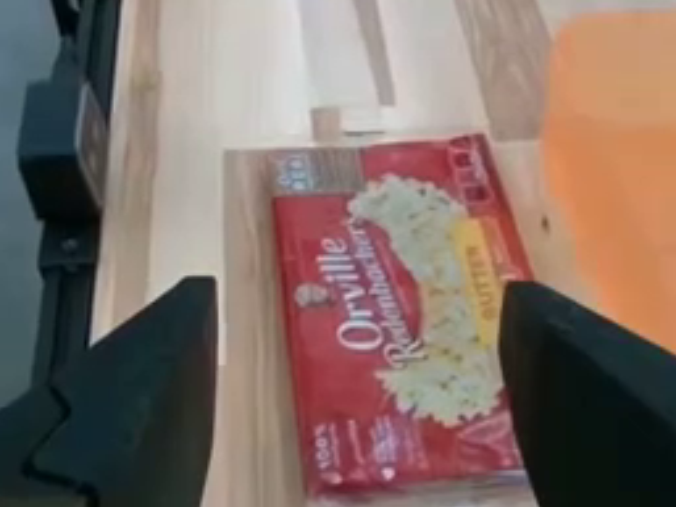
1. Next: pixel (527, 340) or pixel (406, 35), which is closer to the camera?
pixel (527, 340)
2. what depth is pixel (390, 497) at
0.308 meters
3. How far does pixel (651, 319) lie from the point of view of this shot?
0.366 meters
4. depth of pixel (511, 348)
0.103 meters
